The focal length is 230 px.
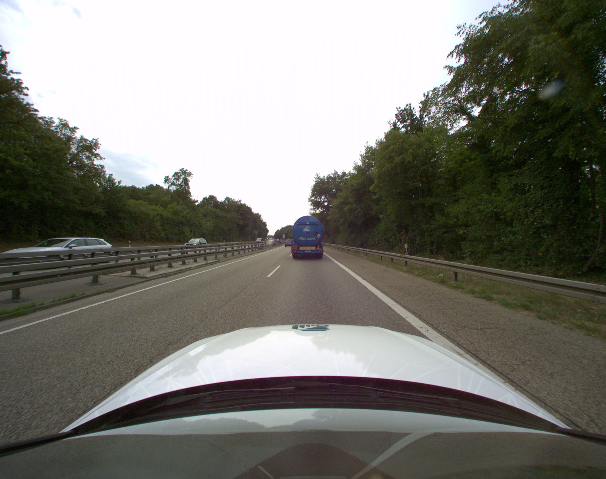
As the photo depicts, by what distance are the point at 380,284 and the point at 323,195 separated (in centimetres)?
4900

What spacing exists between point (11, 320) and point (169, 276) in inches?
219

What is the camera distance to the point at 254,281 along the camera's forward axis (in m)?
8.34

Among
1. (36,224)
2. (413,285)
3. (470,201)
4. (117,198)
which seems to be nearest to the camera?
(413,285)

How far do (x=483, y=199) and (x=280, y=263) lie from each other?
38.7 feet

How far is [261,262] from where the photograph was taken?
1591cm

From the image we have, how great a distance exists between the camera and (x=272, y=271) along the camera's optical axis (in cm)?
1094

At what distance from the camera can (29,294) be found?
5.88m

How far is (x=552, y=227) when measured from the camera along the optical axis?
7921mm

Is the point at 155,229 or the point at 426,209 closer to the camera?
the point at 426,209

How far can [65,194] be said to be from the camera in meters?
20.5

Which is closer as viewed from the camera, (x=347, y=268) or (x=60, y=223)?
(x=347, y=268)

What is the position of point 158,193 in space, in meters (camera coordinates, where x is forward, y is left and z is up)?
(70.47, 46.15, 13.61)

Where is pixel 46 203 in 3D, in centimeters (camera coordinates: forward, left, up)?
(1840, 2116, 279)

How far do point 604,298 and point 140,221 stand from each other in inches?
1635

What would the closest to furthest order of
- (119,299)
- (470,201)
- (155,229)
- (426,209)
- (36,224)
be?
(119,299), (470,201), (426,209), (36,224), (155,229)

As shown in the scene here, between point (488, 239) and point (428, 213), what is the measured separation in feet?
22.2

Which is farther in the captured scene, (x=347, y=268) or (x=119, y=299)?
(x=347, y=268)

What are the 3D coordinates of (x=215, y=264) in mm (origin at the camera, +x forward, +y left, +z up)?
(15170, 6104, -1722)

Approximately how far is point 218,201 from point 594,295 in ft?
278

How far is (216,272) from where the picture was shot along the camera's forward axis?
439 inches

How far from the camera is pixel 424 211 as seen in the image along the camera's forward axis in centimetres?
1583

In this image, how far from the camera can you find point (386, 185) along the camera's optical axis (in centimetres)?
1736
